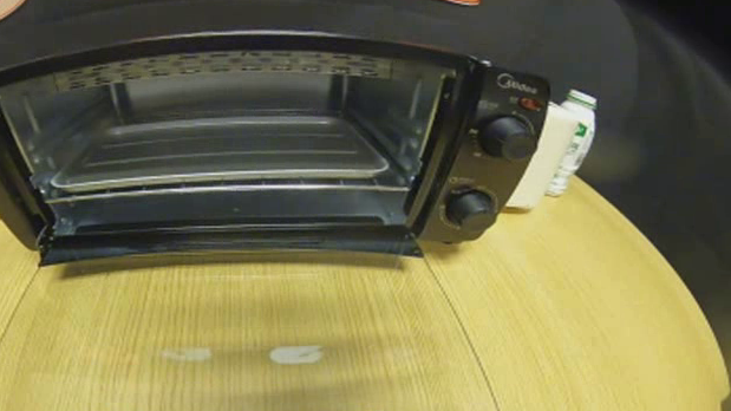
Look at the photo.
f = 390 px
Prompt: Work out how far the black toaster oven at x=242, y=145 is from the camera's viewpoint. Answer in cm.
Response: Relative to the camera, the black toaster oven at x=242, y=145 sits at a depth of 30.4 cm.

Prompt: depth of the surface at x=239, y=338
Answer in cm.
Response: In this image, the depth of the surface at x=239, y=338 is roughly 20.4 cm.

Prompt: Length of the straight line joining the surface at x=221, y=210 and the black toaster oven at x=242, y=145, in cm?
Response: A string stretched from the surface at x=221, y=210 to the black toaster oven at x=242, y=145 would measure 7.5 cm.

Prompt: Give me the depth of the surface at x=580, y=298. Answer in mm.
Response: The distance between the lens and the surface at x=580, y=298 is 315 mm.

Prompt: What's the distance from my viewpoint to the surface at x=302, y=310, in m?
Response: The z-distance from the camera to the surface at x=302, y=310 is 0.234 m.

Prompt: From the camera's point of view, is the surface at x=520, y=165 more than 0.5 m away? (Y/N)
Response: N

